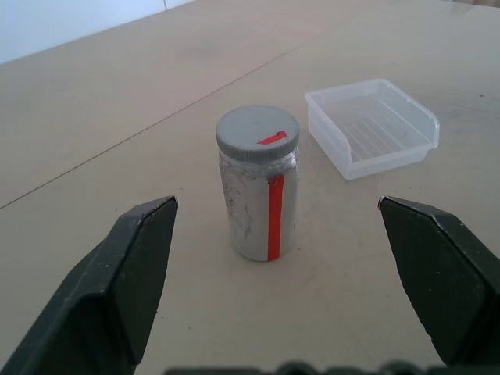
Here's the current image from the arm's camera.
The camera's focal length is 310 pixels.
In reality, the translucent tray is 4.3 in wide.
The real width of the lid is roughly 1.8 in.
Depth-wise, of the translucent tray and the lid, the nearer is the lid.
